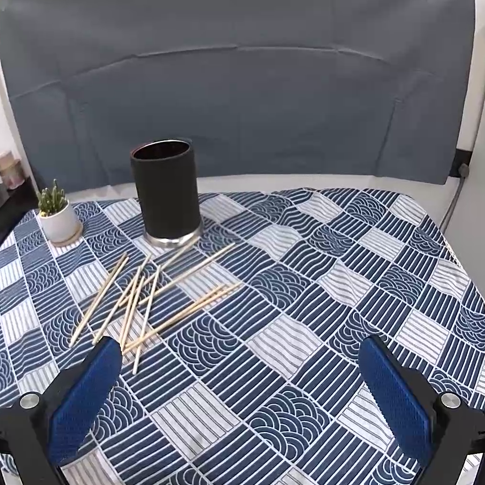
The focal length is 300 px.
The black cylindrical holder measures 10.0 cm across.
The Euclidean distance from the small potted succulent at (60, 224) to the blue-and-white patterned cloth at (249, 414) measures 47.3 cm.
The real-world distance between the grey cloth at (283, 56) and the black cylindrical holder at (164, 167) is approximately 35.3 cm.
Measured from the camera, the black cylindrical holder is 42.3 cm away.
